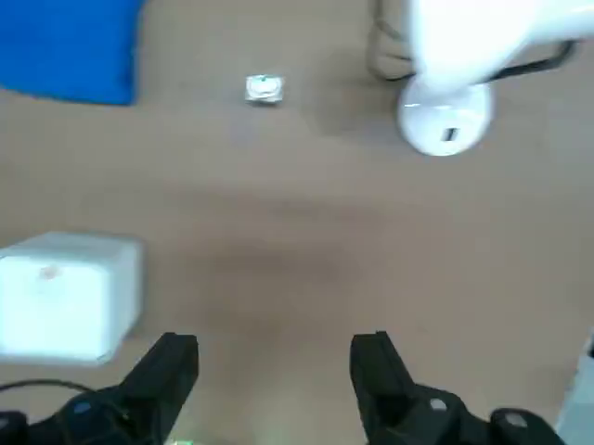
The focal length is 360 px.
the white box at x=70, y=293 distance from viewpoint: 446 mm.
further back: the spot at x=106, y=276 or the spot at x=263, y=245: The spot at x=263, y=245.
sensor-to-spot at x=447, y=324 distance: 638 mm.
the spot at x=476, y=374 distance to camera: 669 mm.
